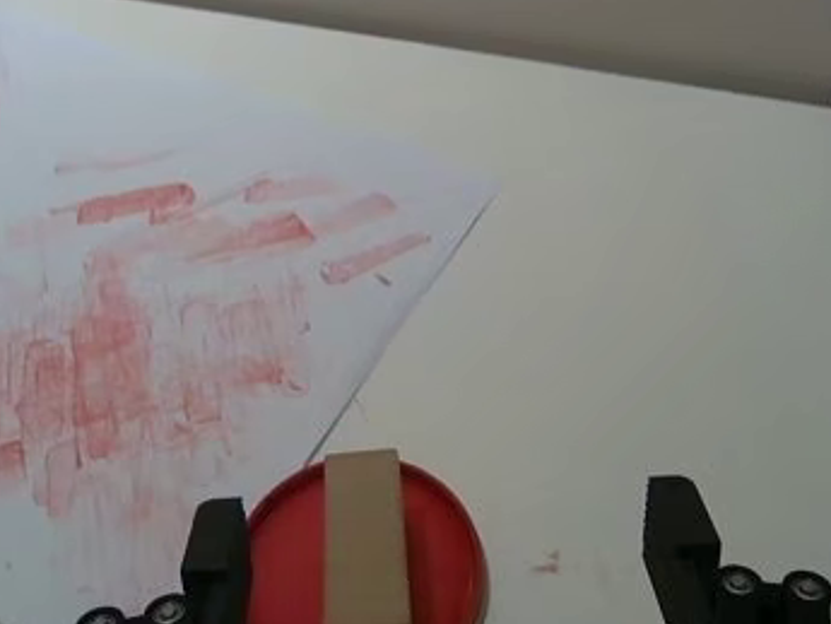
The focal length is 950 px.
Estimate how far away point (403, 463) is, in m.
0.26
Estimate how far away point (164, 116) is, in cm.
37.6
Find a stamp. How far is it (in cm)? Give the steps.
Location: (362, 567)
Edge pixels: (324, 575), (408, 568)
Size in pixels = √((408 - 324)² + (575 - 568)²) = 84 px
Physical size ≈ 1.8 cm
Depth = focal length × physical size / size in pixels = 950 × 1.8 / 84 = 20.4 cm
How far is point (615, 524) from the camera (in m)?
0.26
